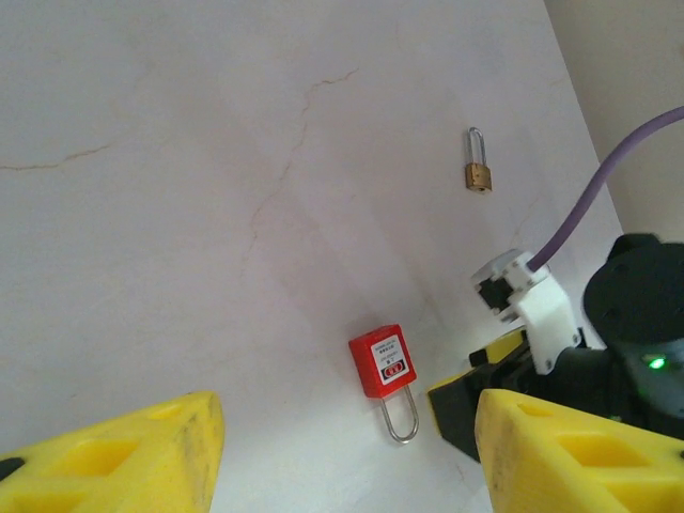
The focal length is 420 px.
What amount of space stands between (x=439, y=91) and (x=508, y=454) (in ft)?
1.426

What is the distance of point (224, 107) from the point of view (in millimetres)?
309

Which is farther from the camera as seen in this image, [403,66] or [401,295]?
[403,66]

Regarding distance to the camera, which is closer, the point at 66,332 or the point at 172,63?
the point at 66,332

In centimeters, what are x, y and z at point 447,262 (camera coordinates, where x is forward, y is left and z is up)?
(39.8, -9.9, -0.6)

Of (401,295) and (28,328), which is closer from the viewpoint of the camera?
(28,328)

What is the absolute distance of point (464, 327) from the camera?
0.391 m

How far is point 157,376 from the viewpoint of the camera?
0.813 feet

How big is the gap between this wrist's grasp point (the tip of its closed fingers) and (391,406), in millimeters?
254

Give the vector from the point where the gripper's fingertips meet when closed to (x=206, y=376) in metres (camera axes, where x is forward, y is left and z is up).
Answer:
(0.169, 0.087, -0.041)

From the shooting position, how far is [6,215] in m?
0.226

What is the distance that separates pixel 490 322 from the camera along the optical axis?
41.2 cm

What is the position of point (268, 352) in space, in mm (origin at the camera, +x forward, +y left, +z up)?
(287, 50, -66)

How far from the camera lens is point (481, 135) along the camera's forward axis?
1.527 ft

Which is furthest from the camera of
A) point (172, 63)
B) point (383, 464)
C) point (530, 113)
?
point (530, 113)

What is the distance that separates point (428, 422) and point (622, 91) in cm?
59.2

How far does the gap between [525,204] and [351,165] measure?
0.793 feet

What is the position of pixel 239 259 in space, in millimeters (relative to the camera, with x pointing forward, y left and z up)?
(290, 71, -2)

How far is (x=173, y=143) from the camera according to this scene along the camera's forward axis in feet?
0.929

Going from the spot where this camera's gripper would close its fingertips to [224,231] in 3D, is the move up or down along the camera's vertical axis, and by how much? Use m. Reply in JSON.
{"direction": "up", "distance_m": 0.052}

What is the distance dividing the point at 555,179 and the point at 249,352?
452 mm

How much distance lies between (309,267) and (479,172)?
0.226 meters

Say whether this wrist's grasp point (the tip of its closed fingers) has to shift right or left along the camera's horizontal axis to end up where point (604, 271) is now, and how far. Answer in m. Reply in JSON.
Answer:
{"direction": "right", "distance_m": 0.126}

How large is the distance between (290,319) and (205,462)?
0.217m

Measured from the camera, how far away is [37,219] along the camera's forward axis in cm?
23.3

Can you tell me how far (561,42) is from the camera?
2.205ft

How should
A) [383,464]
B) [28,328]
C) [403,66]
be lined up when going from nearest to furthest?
[28,328], [383,464], [403,66]
